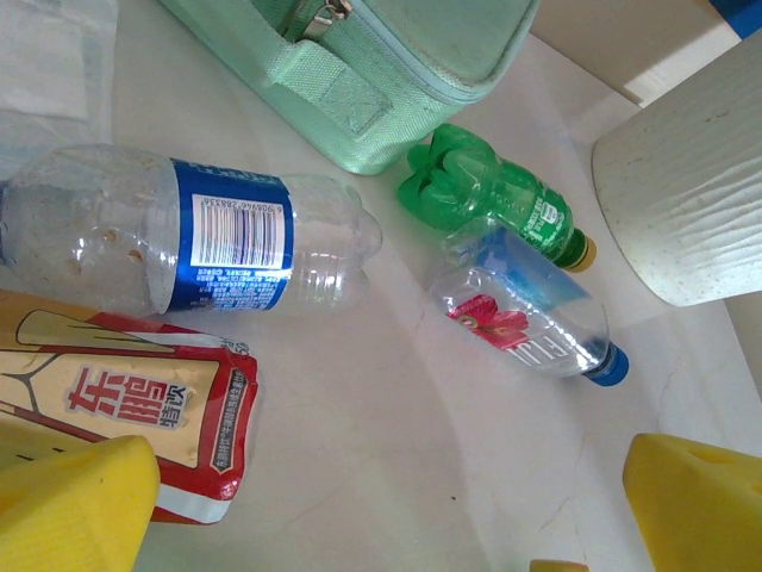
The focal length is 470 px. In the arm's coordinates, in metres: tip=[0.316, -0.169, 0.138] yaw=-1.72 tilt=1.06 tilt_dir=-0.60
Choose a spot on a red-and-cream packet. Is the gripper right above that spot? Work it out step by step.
Red-and-cream packet: pixel (88, 375)
Going straight down, the gripper lands at: (255, 479)
Offset right in the picture ≈ -0.051 m
Offset up in the picture ≈ 0.024 m
Picture right, in the arm's axes = (cos(yaw), sin(yaw)) = (cos(-1.72), sin(-1.72)) = (-0.149, -0.989)
Picture up, in the arm's axes = (-sin(yaw), cos(yaw)) = (0.989, -0.149)
Move = offset right * picture right + offset up * picture up = -0.051 * (-0.149, -0.989) + 0.024 * (0.989, -0.149) = (0.031, 0.047) m
New position = tip + move = (0.316, -0.169) + (0.031, 0.047) = (0.347, -0.122) m
Distance to move = sqrt(0.031^2 + 0.047^2) = 0.056 m
Lined up (within 0.02 m)? 0.056 >= 0.02, so no
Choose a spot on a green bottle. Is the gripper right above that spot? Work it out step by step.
Green bottle: pixel (458, 184)
Going straight down, the gripper lands at: (255, 479)
Offset right in the picture ≈ 0.106 m
Offset up in the picture ≈ 0.162 m
Picture right, in the arm's axes = (cos(yaw), sin(yaw)) = (cos(-1.72), sin(-1.72)) = (-0.149, -0.989)
Picture up, in the arm's axes = (-sin(yaw), cos(yaw)) = (0.989, -0.149)
Move = offset right * picture right + offset up * picture up = 0.106 * (-0.149, -0.989) + 0.162 * (0.989, -0.149) = (0.144, -0.129) m
New position = tip + move = (0.316, -0.169) + (0.144, -0.129) = (0.460, -0.298) m
Distance to move = sqrt(0.144^2 + (-0.129)^2) = 0.193 m
Lined up (within 0.02 m)? 0.193 >= 0.02, so no
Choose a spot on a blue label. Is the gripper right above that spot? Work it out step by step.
Blue label: pixel (236, 215)
Going straight down, the gripper lands at: (255, 479)
Offset right in the picture ≈ -0.020 m
Offset up in the picture ≈ 0.085 m
Picture right, in the arm's axes = (cos(yaw), sin(yaw)) = (cos(-1.72), sin(-1.72)) = (-0.149, -0.989)
Picture up, in the arm's axes = (-sin(yaw), cos(yaw)) = (0.989, -0.149)
Move = offset right * picture right + offset up * picture up = -0.020 * (-0.149, -0.989) + 0.085 * (0.989, -0.149) = (0.087, 0.007) m
New position = tip + move = (0.316, -0.169) + (0.087, 0.007) = (0.403, -0.162) m
Distance to move = sqrt(0.087^2 + 0.007^2) = 0.087 m
Lined up (within 0.02 m)? 0.087 >= 0.02, so no
